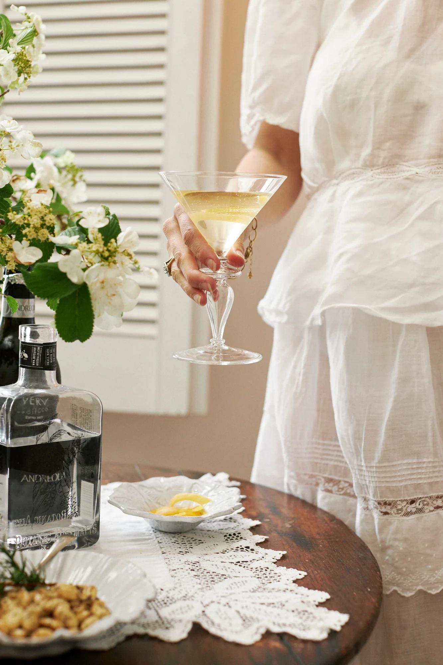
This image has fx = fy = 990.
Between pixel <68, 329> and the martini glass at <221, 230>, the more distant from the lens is the martini glass at <221, 230>.
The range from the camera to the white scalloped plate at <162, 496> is 986 millimeters.
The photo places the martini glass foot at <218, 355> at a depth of 891 millimeters.
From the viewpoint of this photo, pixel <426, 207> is 966 millimeters away.
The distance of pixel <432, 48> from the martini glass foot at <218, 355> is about 380 millimeters.
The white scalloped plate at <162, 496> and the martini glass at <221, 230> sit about 273 millimeters from each other.
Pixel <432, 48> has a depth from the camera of 981 millimeters.
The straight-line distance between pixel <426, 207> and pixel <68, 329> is 401 millimeters.
